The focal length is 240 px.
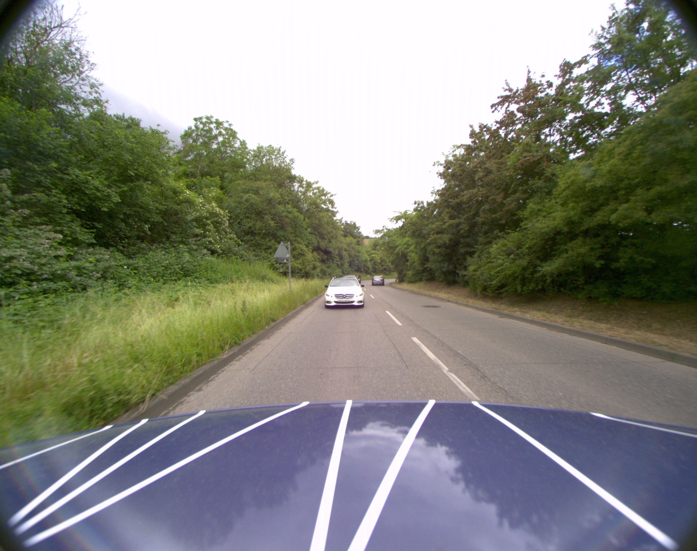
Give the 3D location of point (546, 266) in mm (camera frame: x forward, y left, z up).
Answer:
(8810, -7075, 428)

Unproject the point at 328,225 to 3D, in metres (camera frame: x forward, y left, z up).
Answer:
(40.02, 3.51, 8.57)

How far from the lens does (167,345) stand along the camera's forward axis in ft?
12.9

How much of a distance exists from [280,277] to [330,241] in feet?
72.8

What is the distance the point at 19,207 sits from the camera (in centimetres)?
768

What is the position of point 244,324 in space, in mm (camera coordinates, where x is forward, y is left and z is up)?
(6019, 2600, -1128)

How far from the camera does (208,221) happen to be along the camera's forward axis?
19.2 meters

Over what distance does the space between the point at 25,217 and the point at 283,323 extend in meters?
9.18

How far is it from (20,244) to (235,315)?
8178 mm

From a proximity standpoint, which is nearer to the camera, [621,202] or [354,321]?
[621,202]

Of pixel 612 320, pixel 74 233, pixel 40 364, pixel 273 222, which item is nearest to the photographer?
pixel 40 364

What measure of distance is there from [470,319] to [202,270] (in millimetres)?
15113

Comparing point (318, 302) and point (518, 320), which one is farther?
point (318, 302)

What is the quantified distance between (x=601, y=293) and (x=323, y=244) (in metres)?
30.8

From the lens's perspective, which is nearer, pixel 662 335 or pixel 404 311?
pixel 662 335

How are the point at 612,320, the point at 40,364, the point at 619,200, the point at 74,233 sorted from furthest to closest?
the point at 74,233 > the point at 612,320 > the point at 619,200 > the point at 40,364

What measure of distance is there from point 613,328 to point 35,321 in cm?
1331

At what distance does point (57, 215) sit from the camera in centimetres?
893

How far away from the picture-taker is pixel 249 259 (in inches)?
794

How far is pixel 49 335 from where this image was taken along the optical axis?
484 cm

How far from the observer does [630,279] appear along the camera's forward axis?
6.76 meters

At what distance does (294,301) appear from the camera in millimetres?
10726

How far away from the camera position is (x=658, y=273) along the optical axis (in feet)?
19.3
